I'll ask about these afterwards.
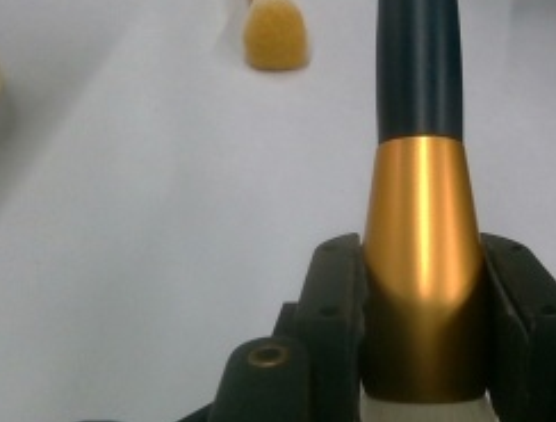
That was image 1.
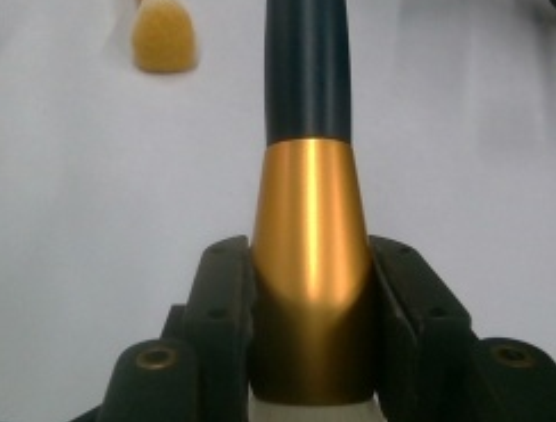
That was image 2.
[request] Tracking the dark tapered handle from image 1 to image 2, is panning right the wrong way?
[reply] yes
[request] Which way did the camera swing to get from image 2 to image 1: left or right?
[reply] left
